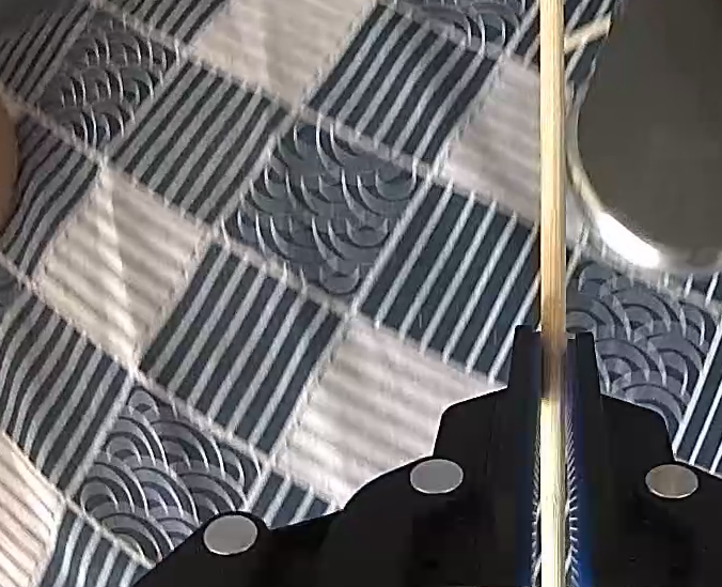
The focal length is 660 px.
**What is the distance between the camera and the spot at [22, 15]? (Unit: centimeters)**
35.0 centimeters.

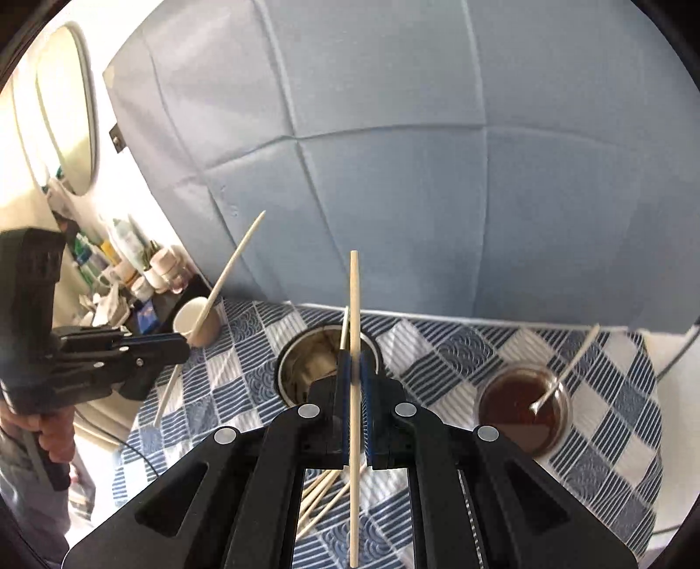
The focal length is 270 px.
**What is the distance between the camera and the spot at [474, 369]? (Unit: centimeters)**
36.3 centimeters.

